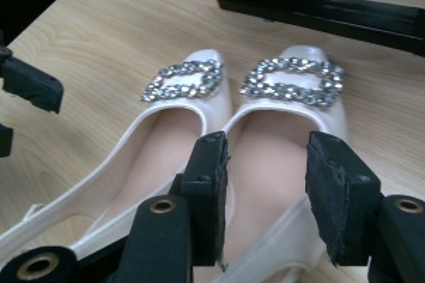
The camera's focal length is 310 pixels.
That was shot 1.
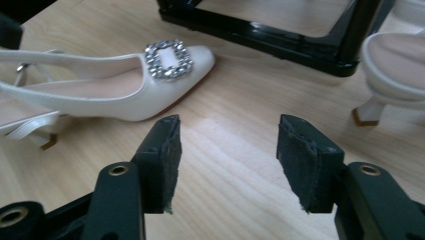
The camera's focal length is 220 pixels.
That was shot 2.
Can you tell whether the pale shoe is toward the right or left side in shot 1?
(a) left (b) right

(b)

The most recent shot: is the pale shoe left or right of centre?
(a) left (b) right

(a)

